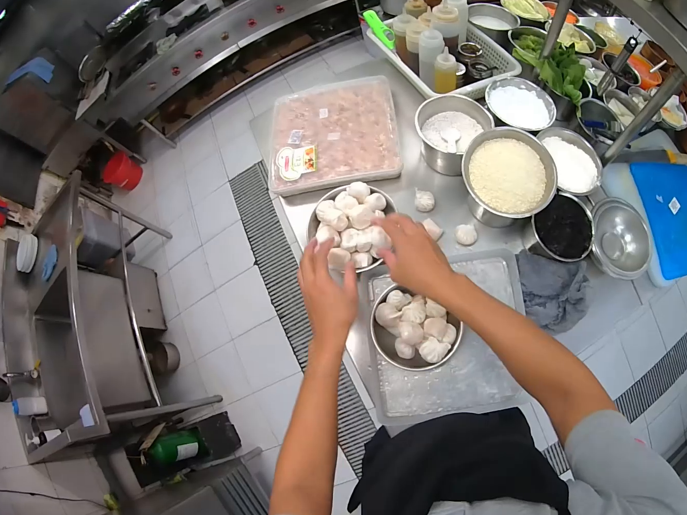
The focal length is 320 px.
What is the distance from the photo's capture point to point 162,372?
139.2cm

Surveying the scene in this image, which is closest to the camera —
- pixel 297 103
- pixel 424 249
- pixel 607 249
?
pixel 424 249

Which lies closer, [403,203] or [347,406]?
[403,203]

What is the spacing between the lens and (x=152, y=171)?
74.11 inches

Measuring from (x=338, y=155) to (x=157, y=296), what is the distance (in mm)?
1448

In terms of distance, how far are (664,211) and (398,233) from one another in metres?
0.630

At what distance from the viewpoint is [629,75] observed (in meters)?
0.450

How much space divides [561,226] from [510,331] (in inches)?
10.29

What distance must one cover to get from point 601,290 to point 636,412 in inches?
25.39

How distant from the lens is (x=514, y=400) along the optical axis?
0.510m

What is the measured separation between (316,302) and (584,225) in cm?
48.4

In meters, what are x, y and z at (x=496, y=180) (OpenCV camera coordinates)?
(0.253, -0.136, 0.480)

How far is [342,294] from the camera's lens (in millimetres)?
446

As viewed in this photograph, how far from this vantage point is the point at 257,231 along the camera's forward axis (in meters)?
1.548

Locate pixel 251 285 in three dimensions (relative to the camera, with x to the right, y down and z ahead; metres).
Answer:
(-0.450, 0.131, 1.494)

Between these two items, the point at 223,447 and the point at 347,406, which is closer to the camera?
the point at 347,406

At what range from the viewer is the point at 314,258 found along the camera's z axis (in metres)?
0.468

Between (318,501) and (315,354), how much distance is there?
0.205 m

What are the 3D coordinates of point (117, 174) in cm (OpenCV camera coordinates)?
(-158.5, -62.3, 175.0)

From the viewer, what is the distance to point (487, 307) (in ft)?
1.200

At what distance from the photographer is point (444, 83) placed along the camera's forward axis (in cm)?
59.2

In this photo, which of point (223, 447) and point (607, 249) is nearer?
point (607, 249)

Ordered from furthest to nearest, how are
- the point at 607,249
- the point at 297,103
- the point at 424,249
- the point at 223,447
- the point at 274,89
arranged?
1. the point at 274,89
2. the point at 223,447
3. the point at 297,103
4. the point at 607,249
5. the point at 424,249
